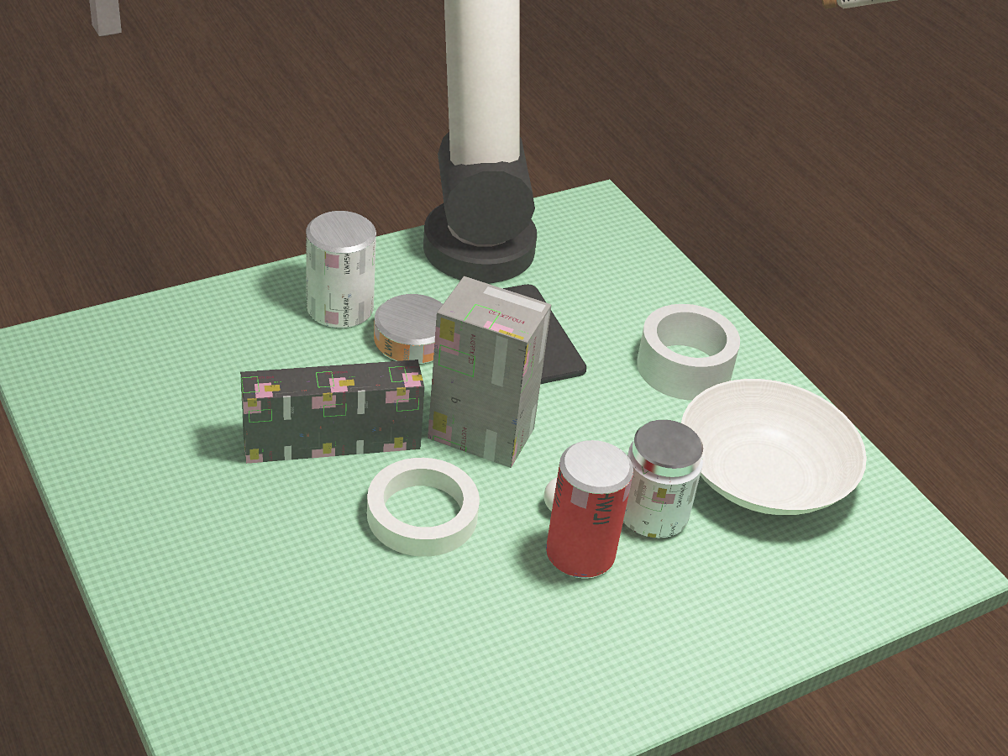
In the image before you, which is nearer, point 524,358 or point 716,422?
point 524,358

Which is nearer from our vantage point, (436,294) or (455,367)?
(455,367)

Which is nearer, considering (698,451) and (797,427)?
(698,451)

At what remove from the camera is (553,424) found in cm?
148.0

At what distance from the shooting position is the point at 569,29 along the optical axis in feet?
11.62

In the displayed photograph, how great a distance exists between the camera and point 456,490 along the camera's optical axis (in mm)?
1379

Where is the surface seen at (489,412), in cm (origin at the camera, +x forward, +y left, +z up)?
(139.0, 1.4, -3.3)

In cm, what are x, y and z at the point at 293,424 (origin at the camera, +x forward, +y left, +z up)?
(137.7, 20.3, -4.5)

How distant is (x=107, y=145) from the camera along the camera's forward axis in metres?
2.99

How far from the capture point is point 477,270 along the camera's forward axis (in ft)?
5.34

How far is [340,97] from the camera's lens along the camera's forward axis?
3214 mm

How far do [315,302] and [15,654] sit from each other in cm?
83.1

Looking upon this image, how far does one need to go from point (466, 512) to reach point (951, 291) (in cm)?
181.0

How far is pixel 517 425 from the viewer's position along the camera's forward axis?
4.568 ft

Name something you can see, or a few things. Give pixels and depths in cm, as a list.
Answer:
- can (589, 508): 126.1 cm

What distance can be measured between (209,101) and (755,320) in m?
1.30

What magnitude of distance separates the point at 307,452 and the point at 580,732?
398 mm

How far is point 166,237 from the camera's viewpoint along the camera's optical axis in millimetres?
2775
